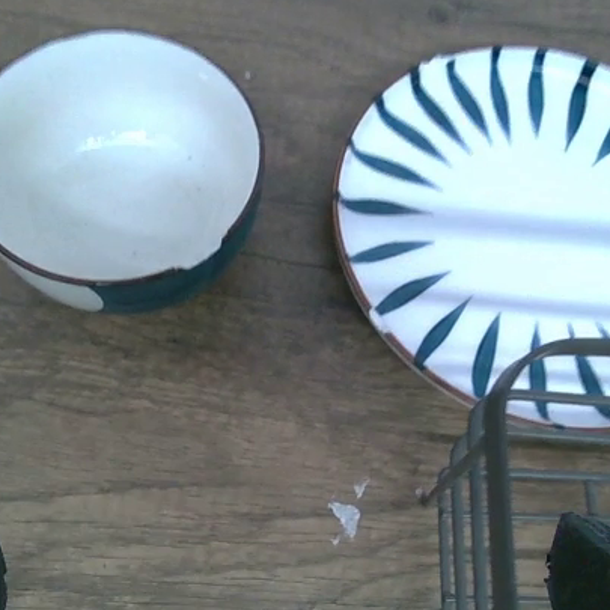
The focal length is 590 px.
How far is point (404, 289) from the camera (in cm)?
26.7
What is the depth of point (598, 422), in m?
0.24
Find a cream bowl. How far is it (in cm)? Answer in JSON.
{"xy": [109, 164], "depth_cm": 27.3}
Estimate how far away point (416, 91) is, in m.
0.30
